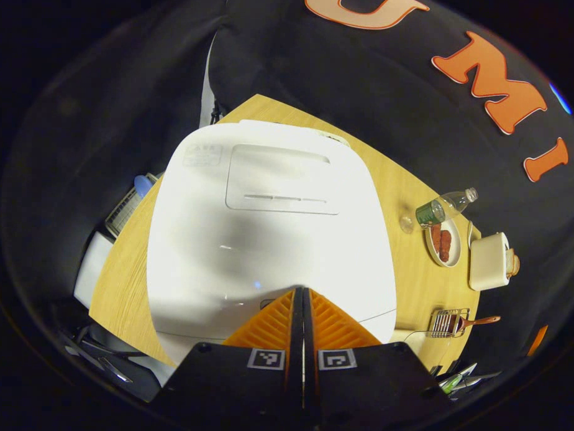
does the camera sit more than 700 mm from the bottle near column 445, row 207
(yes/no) No
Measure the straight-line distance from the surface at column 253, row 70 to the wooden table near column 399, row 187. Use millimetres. Around 762 mm
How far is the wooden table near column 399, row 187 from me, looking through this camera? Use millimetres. Around 561 mm
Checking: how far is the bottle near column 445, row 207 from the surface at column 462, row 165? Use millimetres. Around 334 mm
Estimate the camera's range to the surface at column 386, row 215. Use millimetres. Around 490 mm
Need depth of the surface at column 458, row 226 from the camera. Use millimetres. Around 586 mm
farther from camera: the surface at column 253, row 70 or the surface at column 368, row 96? The surface at column 253, row 70
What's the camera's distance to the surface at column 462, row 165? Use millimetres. Around 459 mm
